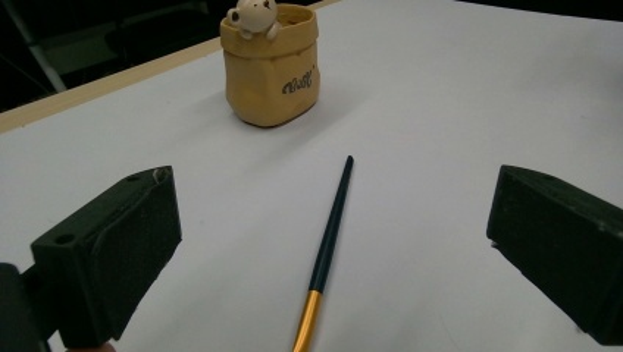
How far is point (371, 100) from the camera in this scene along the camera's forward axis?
299 millimetres

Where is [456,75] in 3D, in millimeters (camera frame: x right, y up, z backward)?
(151, 105, -331)

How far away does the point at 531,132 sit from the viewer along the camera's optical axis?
25.3 cm

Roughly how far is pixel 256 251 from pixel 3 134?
275 mm

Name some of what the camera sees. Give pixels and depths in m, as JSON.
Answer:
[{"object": "pot", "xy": [271, 66], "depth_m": 0.237}]

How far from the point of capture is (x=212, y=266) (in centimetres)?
17.4

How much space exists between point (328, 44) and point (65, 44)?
138.8cm

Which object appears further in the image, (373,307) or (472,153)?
(472,153)

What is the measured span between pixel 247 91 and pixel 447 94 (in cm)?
18.7

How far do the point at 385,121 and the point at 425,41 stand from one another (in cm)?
19.8

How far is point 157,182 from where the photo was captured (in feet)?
0.261

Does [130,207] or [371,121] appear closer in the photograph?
[130,207]

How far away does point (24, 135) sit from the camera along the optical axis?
0.279m

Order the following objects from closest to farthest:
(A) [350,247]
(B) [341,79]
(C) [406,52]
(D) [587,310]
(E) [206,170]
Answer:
1. (D) [587,310]
2. (A) [350,247]
3. (E) [206,170]
4. (B) [341,79]
5. (C) [406,52]

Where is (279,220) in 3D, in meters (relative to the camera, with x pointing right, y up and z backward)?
(-0.019, -0.027, -0.196)

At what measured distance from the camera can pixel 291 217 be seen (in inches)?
7.75

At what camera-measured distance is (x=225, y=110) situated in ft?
0.973

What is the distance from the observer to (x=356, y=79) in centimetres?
33.2
